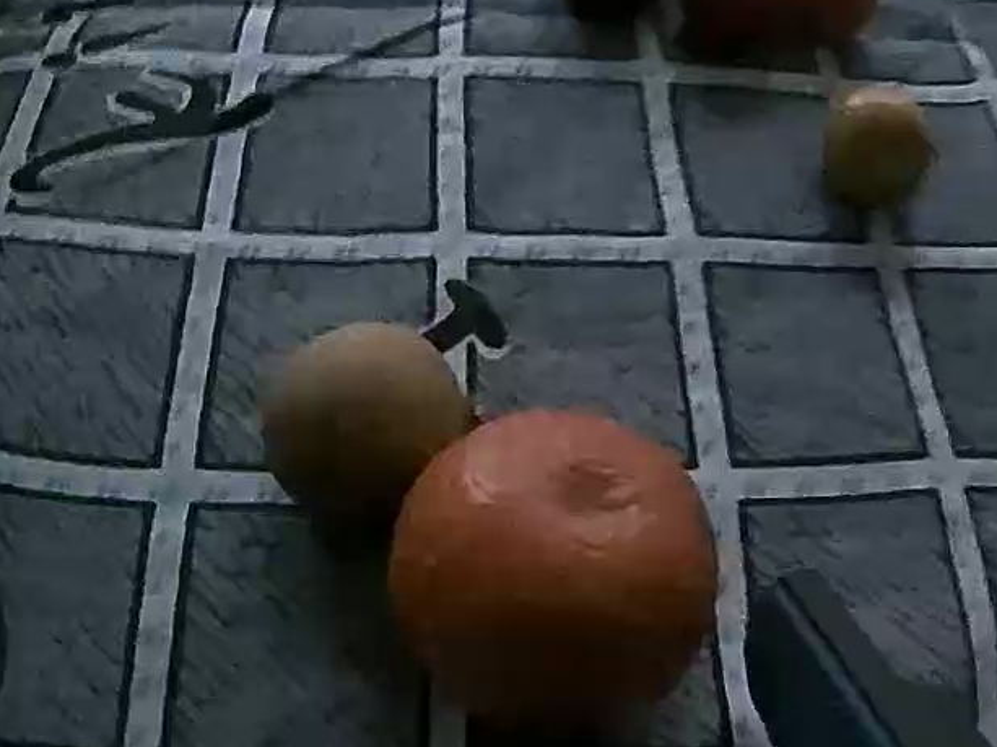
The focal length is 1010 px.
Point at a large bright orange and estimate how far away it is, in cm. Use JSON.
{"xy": [555, 541], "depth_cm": 9.9}
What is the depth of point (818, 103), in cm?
18.4
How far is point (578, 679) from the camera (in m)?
0.099
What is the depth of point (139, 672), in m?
0.121
